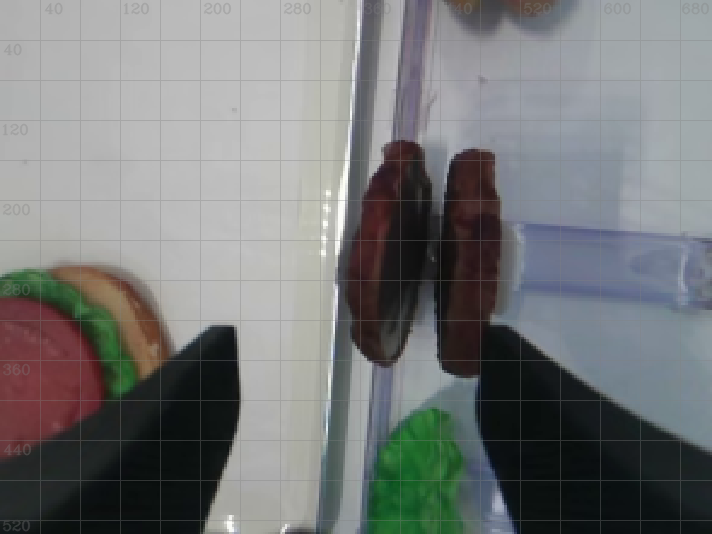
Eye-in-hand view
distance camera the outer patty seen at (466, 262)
178 millimetres
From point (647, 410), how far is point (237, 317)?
212 millimetres
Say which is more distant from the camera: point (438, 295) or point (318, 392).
point (318, 392)
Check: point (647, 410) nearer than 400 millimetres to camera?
yes
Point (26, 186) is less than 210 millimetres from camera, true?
no
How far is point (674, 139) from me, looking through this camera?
258 millimetres
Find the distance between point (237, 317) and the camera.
285 millimetres
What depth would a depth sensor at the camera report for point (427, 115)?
268 millimetres
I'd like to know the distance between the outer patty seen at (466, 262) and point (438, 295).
55 millimetres
